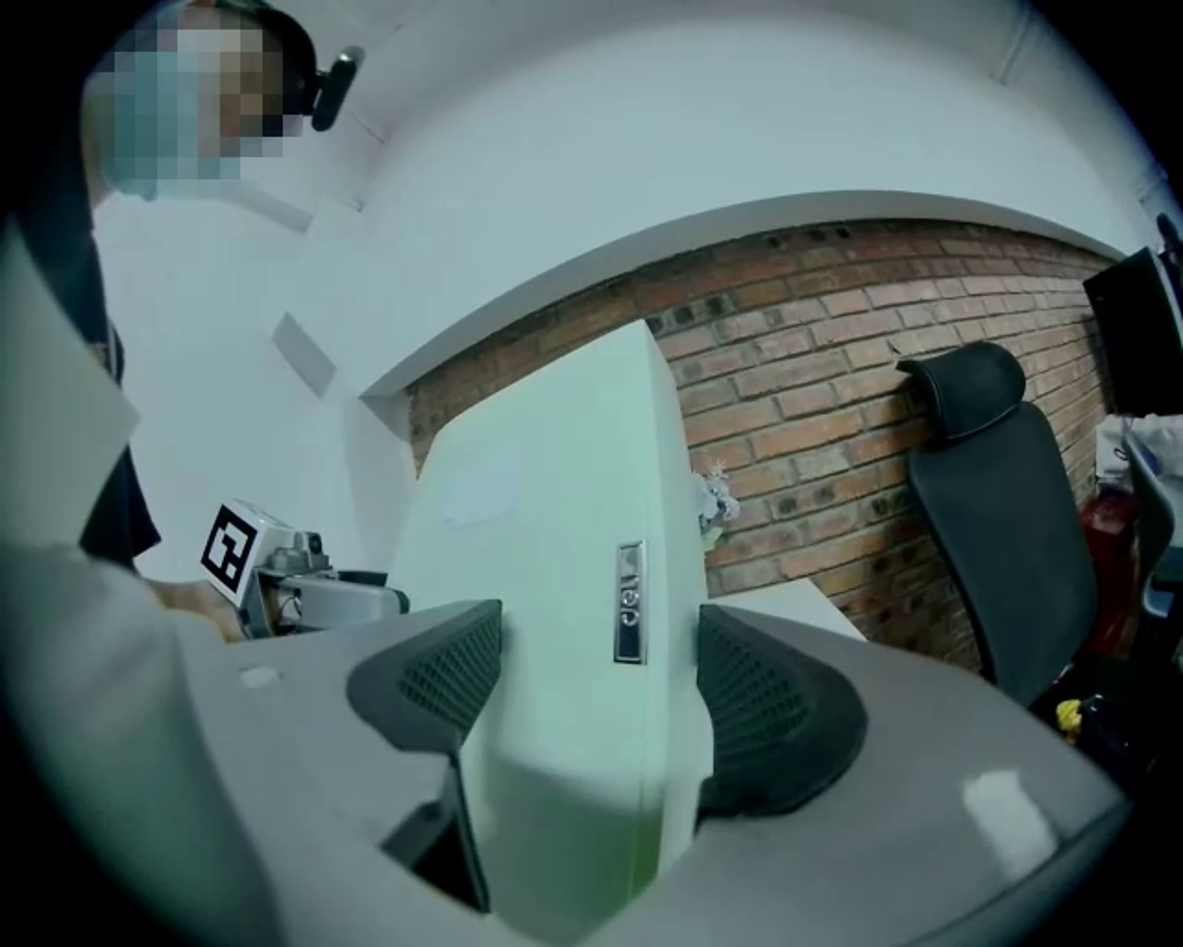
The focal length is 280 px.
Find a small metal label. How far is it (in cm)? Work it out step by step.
Position in the image: (627, 603)
Opposite edges: (629, 544), (629, 663)
Span in pixels = 663 - 544 = 119 px
Actual span ≈ 3.7 cm
Distance from the camera = focal length × actual span / span in pixels = 280 × 3.7 / 119 = 8.7 cm
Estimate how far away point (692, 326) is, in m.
0.506
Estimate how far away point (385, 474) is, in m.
0.648
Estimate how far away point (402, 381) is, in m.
0.646
